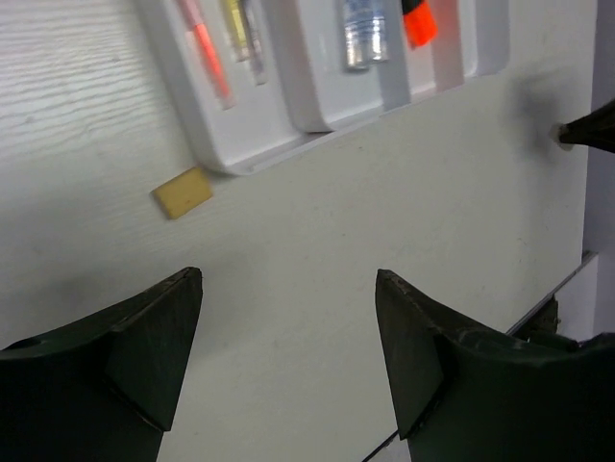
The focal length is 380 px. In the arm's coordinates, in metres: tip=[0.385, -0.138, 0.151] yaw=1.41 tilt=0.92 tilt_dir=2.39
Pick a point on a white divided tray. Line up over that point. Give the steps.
White divided tray: at (310, 101)
Spot straight below the gripper: (176, 232)
Offset right in the picture ≈ 0.087 m
Offset up in the picture ≈ 0.089 m
Picture right, in the arm's axes = (cos(yaw), sin(yaw)) = (cos(1.41), sin(1.41)) = (0.160, 0.987)
Picture up, in the arm's axes = (-sin(yaw), cos(yaw)) = (-0.987, 0.160)
Move = offset right * picture right + offset up * picture up = 0.087 * (0.160, 0.987) + 0.089 * (-0.987, 0.160) = (-0.074, 0.100) m
Target = tip + move = (0.385, -0.138) + (-0.074, 0.100) = (0.311, -0.038) m
Length of the move = sqrt((-0.074)^2 + 0.100^2) = 0.124 m
Lined up before moving (within 0.02 m)? 0.124 >= 0.02, so no
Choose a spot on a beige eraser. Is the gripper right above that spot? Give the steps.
Beige eraser: at (186, 192)
Spot straight below the gripper: (176, 232)
Offset right in the picture ≈ 0.005 m
Offset up in the picture ≈ 0.028 m
Picture right, in the arm's axes = (cos(yaw), sin(yaw)) = (cos(1.41), sin(1.41)) = (0.160, 0.987)
Picture up, in the arm's axes = (-sin(yaw), cos(yaw)) = (-0.987, 0.160)
Move = offset right * picture right + offset up * picture up = 0.005 * (0.160, 0.987) + 0.028 * (-0.987, 0.160) = (-0.027, 0.009) m
Target = tip + move = (0.385, -0.138) + (-0.027, 0.009) = (0.358, -0.129) m
Length of the move = sqrt((-0.027)^2 + 0.009^2) = 0.028 m
Lined up (within 0.02 m)? 0.028 >= 0.02, so no
